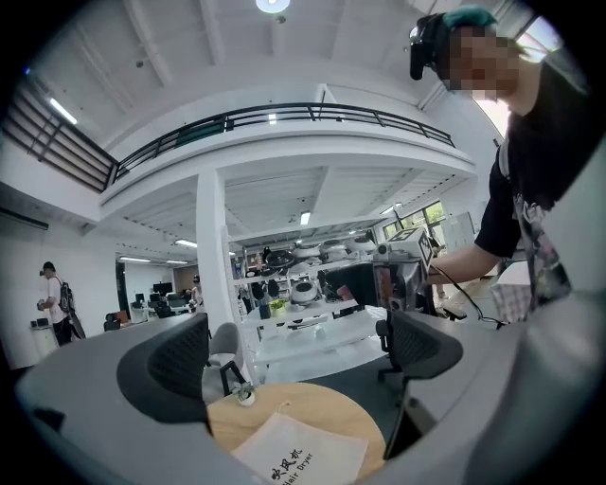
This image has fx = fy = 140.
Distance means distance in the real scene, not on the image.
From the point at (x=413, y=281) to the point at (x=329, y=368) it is 6.1 ft.
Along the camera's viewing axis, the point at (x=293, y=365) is 5.2 ft out.
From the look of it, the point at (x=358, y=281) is 0.9 ft from the camera.
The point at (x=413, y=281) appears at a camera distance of 0.6 ft.
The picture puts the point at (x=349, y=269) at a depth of 0.9 ft.
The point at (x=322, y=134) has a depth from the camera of 4.7 ft.
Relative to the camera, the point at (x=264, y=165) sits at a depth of 4.8 ft.
